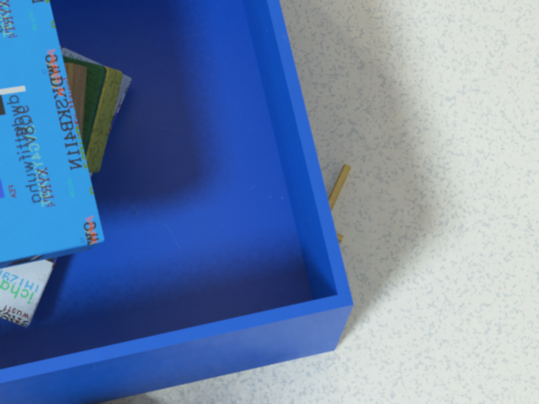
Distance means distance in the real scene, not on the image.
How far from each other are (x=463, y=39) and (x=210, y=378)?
0.911 feet

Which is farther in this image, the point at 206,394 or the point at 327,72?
the point at 327,72

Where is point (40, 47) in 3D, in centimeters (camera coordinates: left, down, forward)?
(11.8, -7.9, 59.5)

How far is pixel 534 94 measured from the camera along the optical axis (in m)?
0.760

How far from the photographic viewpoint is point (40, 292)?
69.7cm

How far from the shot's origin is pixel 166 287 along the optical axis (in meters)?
0.725

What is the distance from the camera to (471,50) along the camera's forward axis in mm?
768

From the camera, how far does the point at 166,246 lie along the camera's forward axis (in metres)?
0.732

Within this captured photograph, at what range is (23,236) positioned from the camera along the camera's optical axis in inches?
22.66

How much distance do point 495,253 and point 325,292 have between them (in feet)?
0.526

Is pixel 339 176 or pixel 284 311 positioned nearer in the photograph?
pixel 284 311

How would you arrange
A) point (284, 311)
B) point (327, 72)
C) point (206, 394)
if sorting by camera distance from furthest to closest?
1. point (327, 72)
2. point (206, 394)
3. point (284, 311)

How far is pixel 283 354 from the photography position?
0.681 m

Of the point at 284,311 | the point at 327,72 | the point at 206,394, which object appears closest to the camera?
the point at 284,311

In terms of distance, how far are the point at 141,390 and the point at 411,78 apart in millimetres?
267

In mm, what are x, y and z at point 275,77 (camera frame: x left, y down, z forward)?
(-3, -69, 640)

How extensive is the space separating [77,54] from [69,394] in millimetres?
224

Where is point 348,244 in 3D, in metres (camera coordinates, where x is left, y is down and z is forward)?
(-0.050, 0.027, 0.735)

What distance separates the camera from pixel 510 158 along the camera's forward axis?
0.749 meters

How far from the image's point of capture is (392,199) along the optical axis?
0.743m

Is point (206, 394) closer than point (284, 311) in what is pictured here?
No

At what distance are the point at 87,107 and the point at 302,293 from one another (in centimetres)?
18.0

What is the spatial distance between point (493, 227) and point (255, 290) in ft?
0.514
